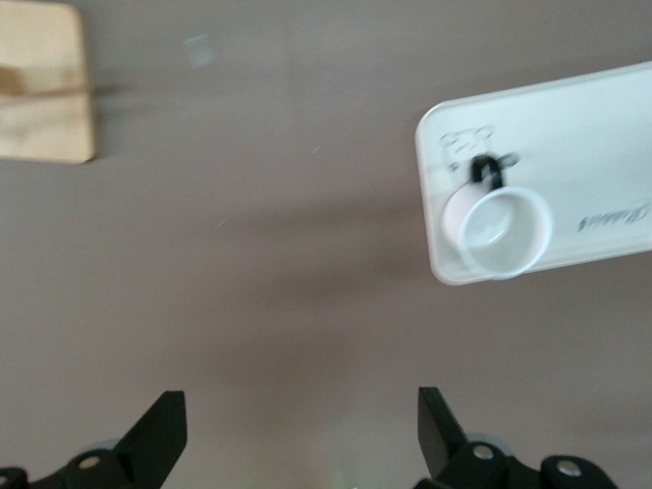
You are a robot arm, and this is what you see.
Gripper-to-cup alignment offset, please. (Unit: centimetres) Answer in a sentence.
That's 21.7cm right and 6.4cm up.
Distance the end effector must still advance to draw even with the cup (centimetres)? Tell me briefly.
33.1cm forward.
